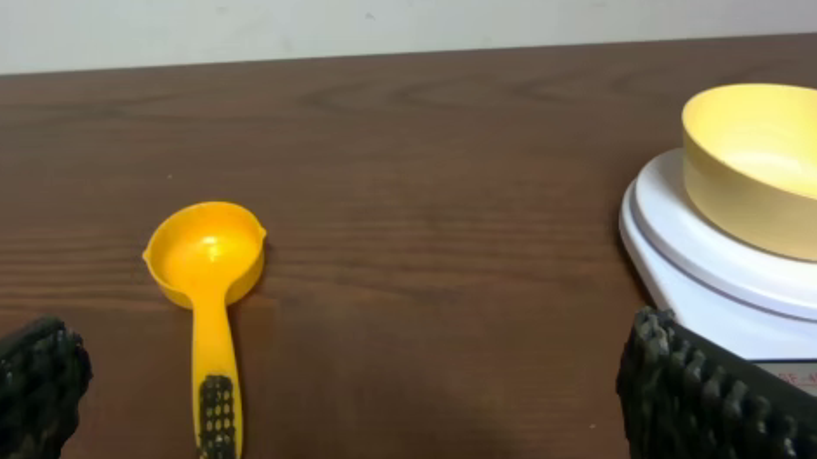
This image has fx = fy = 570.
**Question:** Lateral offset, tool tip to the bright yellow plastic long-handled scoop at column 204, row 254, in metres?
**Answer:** Left: 0.090 metres.

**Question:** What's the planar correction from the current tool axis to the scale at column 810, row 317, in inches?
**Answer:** Right: 8.3 inches / down: 4.3 inches.

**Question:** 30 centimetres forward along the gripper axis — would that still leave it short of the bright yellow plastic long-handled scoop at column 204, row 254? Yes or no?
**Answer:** No.

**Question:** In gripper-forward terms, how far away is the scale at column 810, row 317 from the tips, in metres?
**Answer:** ~0.128 metres.

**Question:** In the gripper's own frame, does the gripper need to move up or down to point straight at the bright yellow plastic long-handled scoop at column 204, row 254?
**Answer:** Down.

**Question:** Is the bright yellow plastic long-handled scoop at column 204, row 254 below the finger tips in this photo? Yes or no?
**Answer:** No.

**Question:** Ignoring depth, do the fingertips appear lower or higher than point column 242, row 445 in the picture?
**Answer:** Higher.

